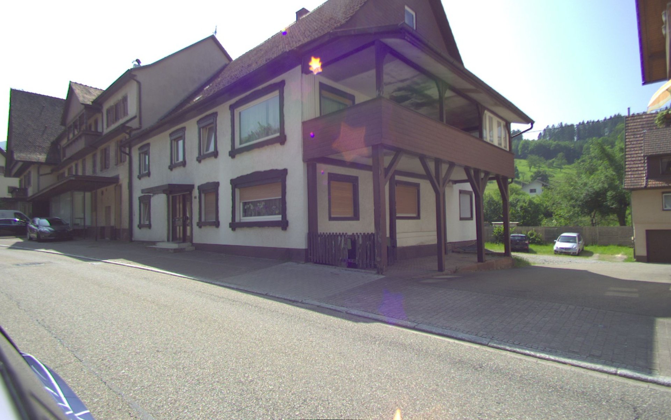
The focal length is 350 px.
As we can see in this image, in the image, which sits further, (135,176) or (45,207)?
(45,207)

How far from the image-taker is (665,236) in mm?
25398

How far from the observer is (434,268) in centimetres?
1112

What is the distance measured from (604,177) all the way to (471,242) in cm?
2354

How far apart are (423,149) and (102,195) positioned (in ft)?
76.1

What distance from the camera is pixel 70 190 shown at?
967 inches

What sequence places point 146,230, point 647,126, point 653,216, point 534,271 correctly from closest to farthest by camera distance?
point 534,271 → point 146,230 → point 653,216 → point 647,126

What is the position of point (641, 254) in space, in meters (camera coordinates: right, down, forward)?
(23.23, 3.35, 26.01)

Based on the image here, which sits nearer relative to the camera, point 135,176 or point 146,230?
point 146,230

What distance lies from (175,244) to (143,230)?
17.9ft

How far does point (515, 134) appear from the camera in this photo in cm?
1519

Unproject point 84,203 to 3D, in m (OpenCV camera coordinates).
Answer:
(-16.49, -0.33, 23.39)

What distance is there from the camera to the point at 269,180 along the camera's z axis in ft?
36.2

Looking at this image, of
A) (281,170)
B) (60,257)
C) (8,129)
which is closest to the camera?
(281,170)

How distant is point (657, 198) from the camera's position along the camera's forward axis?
83.4ft

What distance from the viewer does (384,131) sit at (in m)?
8.06

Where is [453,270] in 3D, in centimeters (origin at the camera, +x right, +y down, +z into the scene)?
(383, 186, 1085)

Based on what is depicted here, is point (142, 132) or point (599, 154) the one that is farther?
point (599, 154)

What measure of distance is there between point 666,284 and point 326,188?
33.3 ft

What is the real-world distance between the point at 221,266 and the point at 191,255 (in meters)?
3.54

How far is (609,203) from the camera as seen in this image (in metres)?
34.7

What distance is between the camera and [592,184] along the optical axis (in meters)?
37.0

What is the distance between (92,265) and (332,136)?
9095 millimetres
